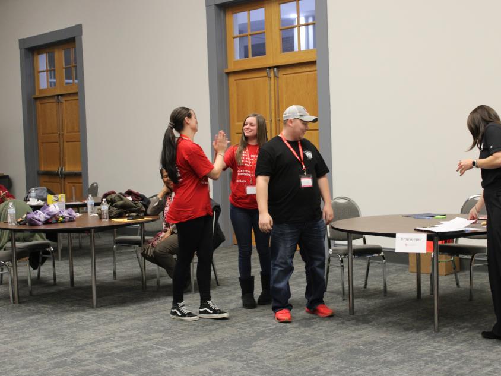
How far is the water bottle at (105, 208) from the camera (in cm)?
568.0
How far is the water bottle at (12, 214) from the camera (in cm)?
558.2
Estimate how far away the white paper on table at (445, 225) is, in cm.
428.9
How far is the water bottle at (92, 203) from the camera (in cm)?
630.5
